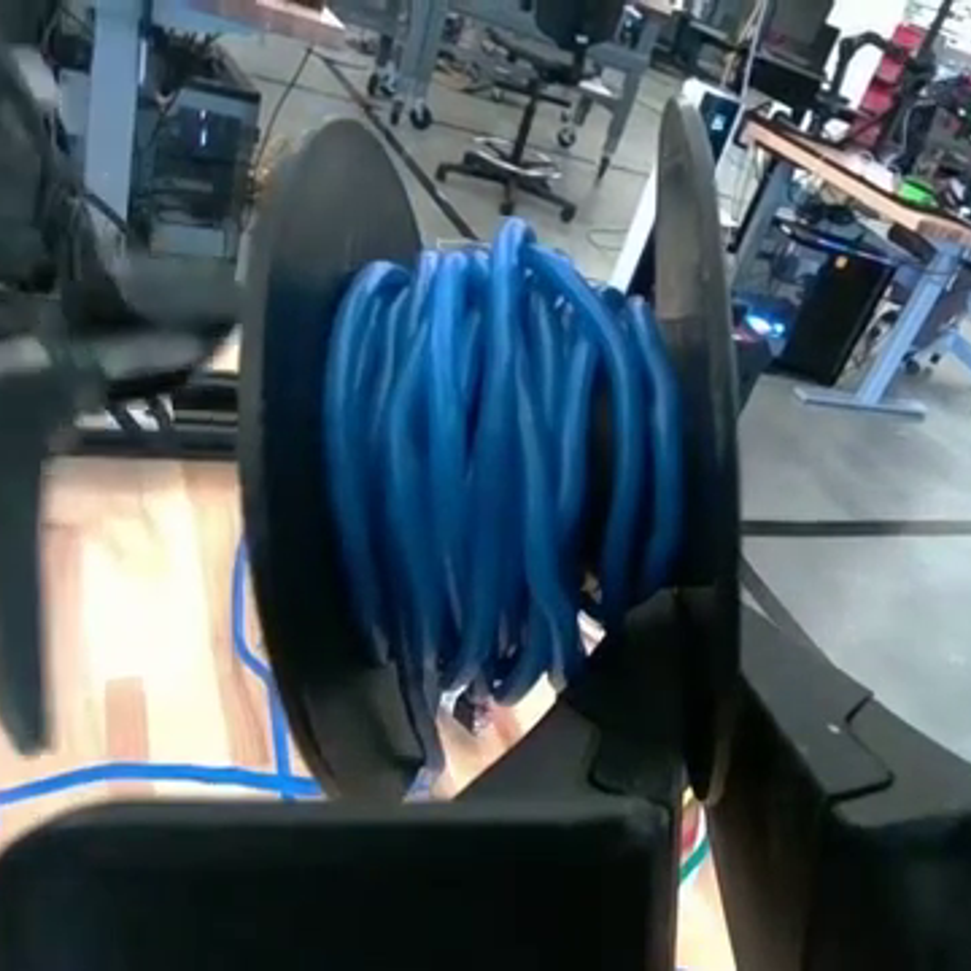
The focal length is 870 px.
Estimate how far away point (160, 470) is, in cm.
47.7
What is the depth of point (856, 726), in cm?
6.7
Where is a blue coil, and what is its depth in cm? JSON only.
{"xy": [435, 414], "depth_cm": 9.8}
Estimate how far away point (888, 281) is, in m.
3.075
